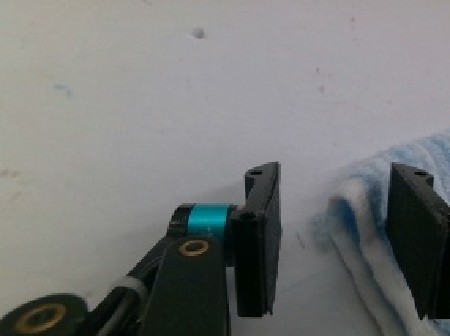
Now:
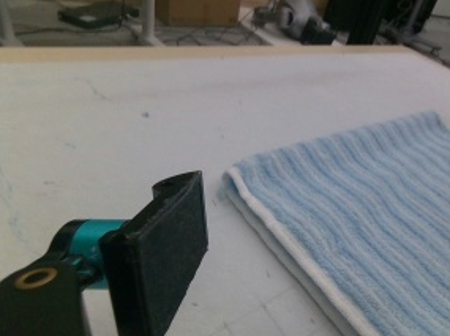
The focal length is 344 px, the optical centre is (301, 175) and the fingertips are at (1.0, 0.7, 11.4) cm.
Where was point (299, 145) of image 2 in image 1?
out of view
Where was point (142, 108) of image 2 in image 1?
[195, 19]
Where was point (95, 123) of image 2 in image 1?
[114, 45]
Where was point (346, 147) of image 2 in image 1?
out of view
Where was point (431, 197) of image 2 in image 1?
out of view
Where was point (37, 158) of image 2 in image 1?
[0, 114]
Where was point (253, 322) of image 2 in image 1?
out of view
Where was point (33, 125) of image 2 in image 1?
[10, 42]
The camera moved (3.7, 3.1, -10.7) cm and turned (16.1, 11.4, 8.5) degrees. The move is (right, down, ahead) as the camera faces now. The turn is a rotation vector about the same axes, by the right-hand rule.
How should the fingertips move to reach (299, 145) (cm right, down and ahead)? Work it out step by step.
In image 1: out of view, so can't triangulate
Depth ≈ 25.5 cm
Right of the camera = (x - centre x) × depth / focal length = (299 - 301) × 25.5 / 344 = -0.1 cm
Down from the camera = (y - centre y) × depth / focal length = (145 - 175) × 25.5 / 344 = -2.2 cm
Offset = (right, down, depth) - fingertips = (-0.1, -2.2, 25.5) - (1.0, 0.7, 11.4) = (-1.1, -2.9, 14.1) cm
Between the fingers? no
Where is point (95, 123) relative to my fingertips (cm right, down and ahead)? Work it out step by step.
In image 1: (114, 45)
Lens distortion: small
Without the rotation = (114, 45) rotated by (-16.1, -11.4, -8.5) degrees = (15, 173)
Shift in x = 15 - 95 = -80 px
Pixels from centre = 15 - 301 = -286 px
Depth = (focal length × move right - pixels from centre × move ahead) / shift = (344 × 3.7 - (-286) × (-10.7)) / (-80) = (1272.8 - 3060.2) / (-80) = -1787.4 / (-80) = 22.3 cm
Right of the camera ≈ -13.5 cm
Down from the camera ≈ -3.4 cm
Offset = (right, down, depth) - fingertips = (-13.5, -3.4, 22.3) - (1.0, 0.7, 11.4) = (-14.5, -4.1, 10.9) cm
Between the fingers? no
